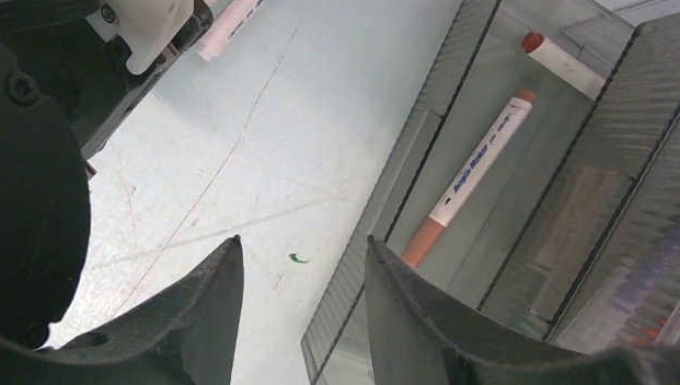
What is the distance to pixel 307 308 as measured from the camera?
0.292 m

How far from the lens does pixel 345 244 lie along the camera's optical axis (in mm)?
291

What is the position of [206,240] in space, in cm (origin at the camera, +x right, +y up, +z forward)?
(-7.9, -2.8, 27.3)

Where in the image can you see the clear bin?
(497, 203)

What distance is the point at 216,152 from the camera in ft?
0.876

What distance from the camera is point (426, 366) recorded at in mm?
74

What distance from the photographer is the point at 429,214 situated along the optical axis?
28.7 centimetres

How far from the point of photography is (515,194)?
0.305 meters

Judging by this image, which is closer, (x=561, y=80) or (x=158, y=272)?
(x=158, y=272)

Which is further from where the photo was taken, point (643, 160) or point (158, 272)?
point (158, 272)

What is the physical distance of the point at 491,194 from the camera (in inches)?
11.90

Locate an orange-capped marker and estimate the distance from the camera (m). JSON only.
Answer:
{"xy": [470, 183], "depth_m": 0.279}

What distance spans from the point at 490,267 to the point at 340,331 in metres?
0.119

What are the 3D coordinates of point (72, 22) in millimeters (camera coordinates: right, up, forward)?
(-74, 47, 125)

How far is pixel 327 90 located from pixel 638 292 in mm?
179

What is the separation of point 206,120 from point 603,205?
0.663ft

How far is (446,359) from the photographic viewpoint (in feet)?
0.213

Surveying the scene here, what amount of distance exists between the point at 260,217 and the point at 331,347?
8.6cm
